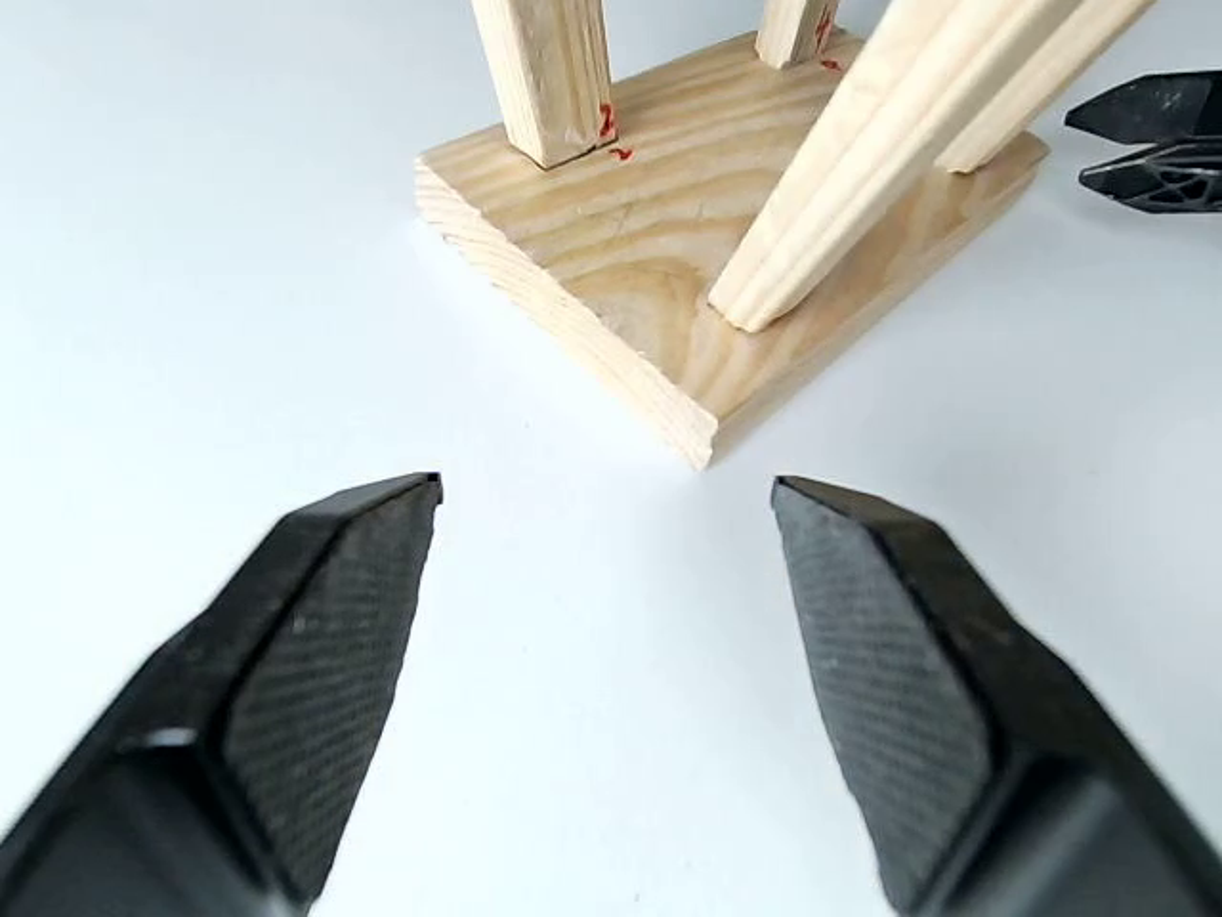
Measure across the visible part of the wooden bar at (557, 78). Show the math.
Real size ≈ 3.8 cm
Edges: (494, 86), (608, 73)
Size in pixels = √((608 - 494)² + (86 - 73)²) = 115 px
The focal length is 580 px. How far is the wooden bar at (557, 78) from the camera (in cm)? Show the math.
Depth = focal length · real size / size in pixels = 580 · 3.8 / 115 = 19.2 cm
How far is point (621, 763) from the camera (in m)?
0.14
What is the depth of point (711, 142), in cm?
22.5
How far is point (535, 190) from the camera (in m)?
0.20
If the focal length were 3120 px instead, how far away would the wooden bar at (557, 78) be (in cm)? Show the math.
Depth = focal length · real size / size in pixels = 3120 · 3.8 / 115 = 103.1 cm
